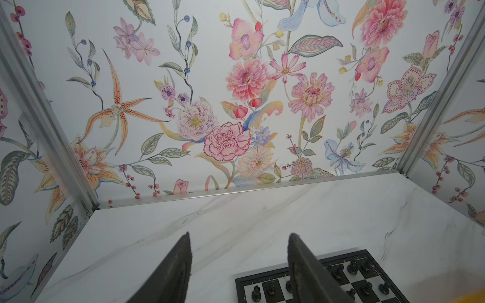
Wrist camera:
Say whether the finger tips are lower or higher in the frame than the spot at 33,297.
higher

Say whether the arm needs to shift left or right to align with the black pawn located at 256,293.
right

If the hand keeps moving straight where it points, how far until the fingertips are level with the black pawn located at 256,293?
11 centimeters

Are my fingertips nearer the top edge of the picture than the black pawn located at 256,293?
yes

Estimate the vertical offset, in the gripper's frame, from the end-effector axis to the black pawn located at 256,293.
down: 28 centimeters

